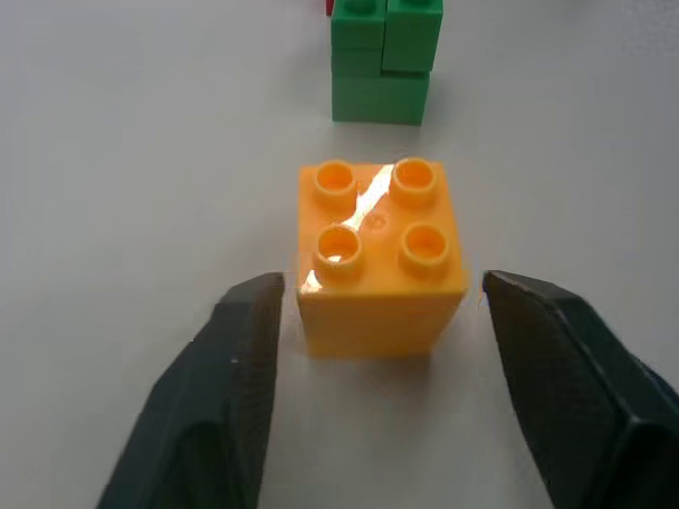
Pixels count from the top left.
Is the point at [507, 351] or the point at [183, 260] the nearer one? Answer: point at [507, 351]
what's the real distance the point at [327, 472] to the point at [183, 260]
Answer in meters. Answer: 0.07
Depth reading at the point at [490, 432]? Answer in meters. Answer: 0.09
Report the depth value at the point at [478, 338]. Answer in meters. Answer: 0.10
Guess how far the point at [382, 474] is from the lens. Answer in meters. Answer: 0.09
